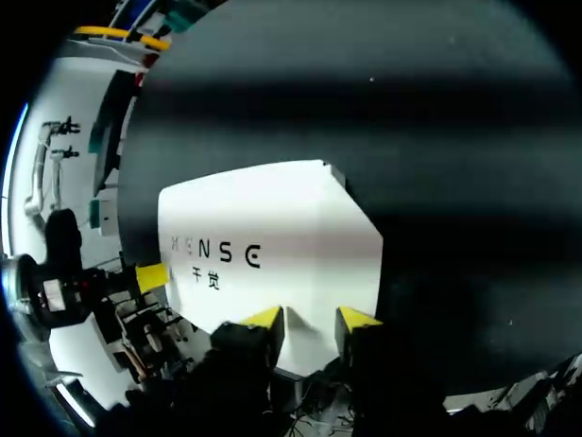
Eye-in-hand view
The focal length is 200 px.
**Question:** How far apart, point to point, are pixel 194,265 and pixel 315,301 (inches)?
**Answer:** 4.8

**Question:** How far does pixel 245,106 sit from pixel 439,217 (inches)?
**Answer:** 8.2

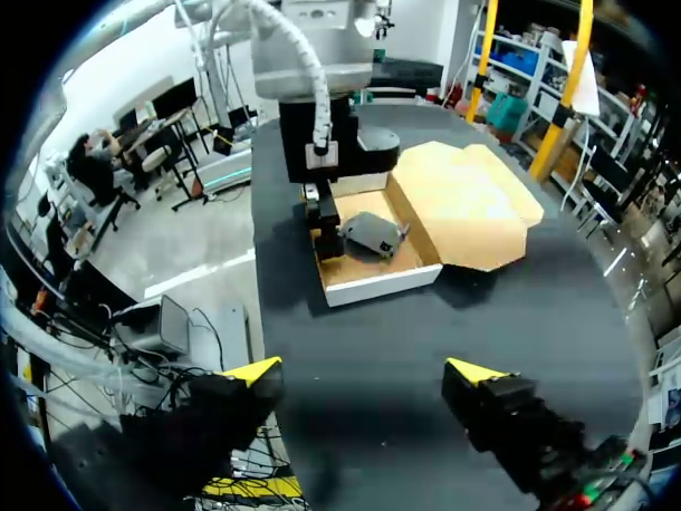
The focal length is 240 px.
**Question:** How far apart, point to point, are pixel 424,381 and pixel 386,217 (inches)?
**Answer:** 9.8

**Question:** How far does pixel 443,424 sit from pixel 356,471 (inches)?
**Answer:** 4.4

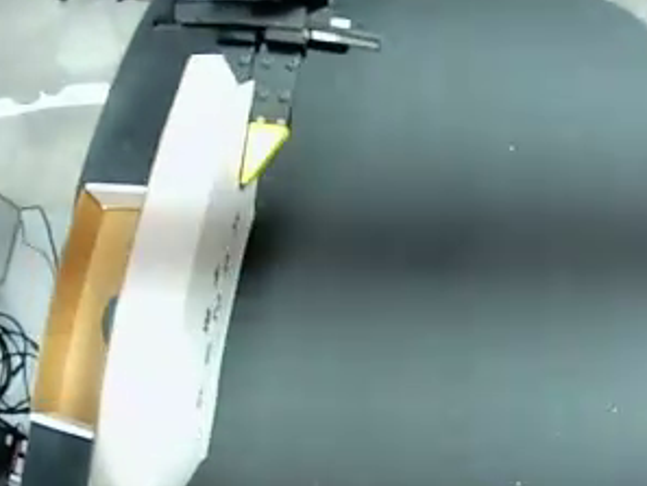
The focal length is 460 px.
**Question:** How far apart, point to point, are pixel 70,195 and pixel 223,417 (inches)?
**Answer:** 44.8

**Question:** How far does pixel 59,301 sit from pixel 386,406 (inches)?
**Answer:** 11.0

